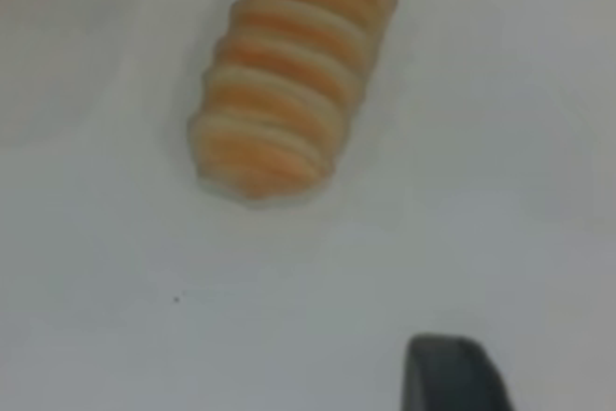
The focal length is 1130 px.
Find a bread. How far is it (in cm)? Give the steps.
Location: (295, 55)
Edges: (231, 16), (371, 69)
Span in pixels = sqrt((371 - 231)^2 + (69 - 16)^2) = 150 px
Physical span: about 6.1 cm
Depth = focal length * physical span / span in pixels = 1130 * 6.1 / 150 = 46.0 cm
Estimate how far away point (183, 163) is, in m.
0.475
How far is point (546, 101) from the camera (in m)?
0.494
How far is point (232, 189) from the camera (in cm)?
46.8
